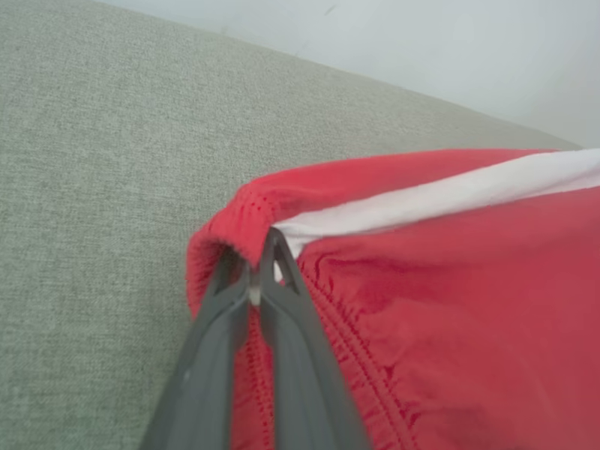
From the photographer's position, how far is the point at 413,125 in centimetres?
33.6

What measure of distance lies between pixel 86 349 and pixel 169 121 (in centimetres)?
12.8

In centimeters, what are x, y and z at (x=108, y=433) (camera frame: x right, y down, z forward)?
(-6.1, 6.7, 10.8)

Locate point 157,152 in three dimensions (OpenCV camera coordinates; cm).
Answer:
(-7.3, -3.7, 17.8)

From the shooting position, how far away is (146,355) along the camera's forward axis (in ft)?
0.409

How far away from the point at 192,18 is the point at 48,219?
393mm

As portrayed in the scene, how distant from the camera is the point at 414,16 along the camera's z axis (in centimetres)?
50.5

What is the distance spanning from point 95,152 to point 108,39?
4.22 inches

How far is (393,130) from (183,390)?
0.289m

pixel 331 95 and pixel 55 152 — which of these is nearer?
pixel 55 152

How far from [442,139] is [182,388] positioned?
1.096 ft

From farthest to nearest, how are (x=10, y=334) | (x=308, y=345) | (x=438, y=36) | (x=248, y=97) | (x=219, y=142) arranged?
(x=438, y=36) > (x=248, y=97) > (x=219, y=142) > (x=10, y=334) > (x=308, y=345)

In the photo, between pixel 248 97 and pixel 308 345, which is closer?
pixel 308 345

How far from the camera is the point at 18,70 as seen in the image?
0.558 ft

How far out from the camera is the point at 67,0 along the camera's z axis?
229mm

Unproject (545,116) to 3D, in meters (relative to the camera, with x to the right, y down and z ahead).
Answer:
(0.445, -0.198, 0.714)

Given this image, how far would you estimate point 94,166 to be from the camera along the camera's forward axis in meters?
0.157

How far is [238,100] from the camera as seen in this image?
238mm

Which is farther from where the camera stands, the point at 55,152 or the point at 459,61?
the point at 459,61

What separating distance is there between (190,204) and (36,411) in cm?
10.1

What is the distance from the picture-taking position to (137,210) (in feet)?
0.506

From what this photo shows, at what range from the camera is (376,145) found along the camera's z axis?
279 mm

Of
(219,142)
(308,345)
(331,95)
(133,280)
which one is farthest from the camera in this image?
(331,95)
